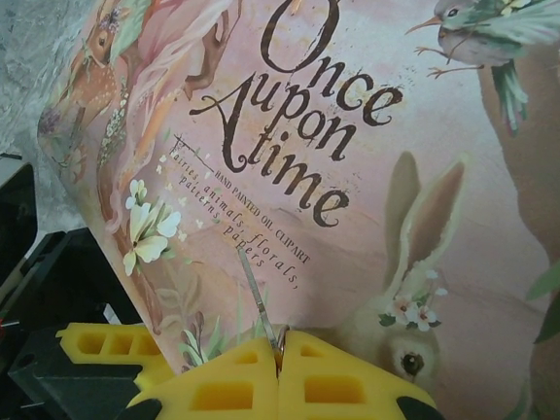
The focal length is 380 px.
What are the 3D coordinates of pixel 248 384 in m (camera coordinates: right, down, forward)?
(-0.006, 0.033, 0.070)

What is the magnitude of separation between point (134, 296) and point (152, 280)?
0.43 inches

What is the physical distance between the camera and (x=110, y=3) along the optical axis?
7.18 inches

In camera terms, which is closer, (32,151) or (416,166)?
(416,166)

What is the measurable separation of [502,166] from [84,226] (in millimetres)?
330

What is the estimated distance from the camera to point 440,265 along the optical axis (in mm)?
88

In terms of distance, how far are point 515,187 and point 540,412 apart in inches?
1.79

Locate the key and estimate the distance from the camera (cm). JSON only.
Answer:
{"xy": [256, 297], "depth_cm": 11.2}

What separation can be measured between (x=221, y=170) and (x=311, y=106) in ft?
0.122

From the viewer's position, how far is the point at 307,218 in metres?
0.108

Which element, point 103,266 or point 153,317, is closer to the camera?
point 153,317

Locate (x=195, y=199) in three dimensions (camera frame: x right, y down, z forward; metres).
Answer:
(-0.029, -0.004, 0.131)

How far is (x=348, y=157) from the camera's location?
0.341 ft

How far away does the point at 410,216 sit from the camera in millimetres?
93

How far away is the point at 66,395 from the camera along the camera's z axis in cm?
13.4

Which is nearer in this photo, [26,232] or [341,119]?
[341,119]

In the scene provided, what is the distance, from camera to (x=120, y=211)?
0.149 m

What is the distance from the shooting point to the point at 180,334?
125 mm

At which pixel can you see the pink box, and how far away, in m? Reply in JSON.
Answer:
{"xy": [428, 173], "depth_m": 0.093}
